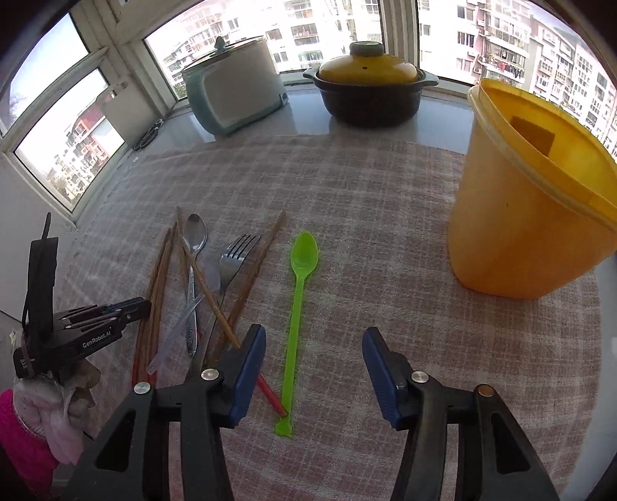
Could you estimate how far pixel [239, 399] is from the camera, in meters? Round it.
Its depth is about 0.07 m.

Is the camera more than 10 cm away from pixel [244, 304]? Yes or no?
Yes.

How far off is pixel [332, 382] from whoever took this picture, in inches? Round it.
Pixel [332, 382] sits about 7 in away.

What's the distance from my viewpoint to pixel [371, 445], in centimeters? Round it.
Looks like 14 cm.

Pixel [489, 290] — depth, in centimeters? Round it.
I'd say 16 cm.

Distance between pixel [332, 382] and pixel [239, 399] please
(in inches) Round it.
approx 4 in

